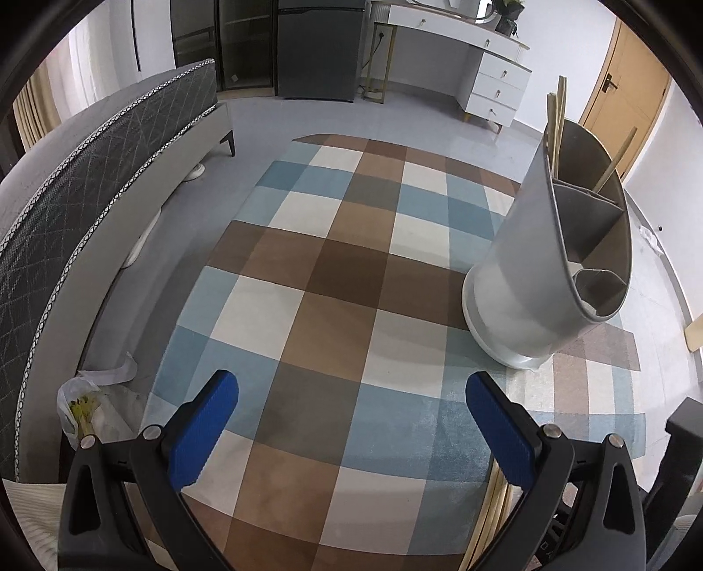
- Quick one: depth of pixel [284, 294]? A rough figure will do.
- 9 inches
- Which would the camera see as farther away: pixel [455, 485] or pixel [316, 160]?
- pixel [316, 160]
- Depth reading at pixel [486, 342]? A rough figure will do.
- 8 inches
- Which is the closer of the two, pixel [549, 278] or pixel [361, 124]?
- pixel [549, 278]
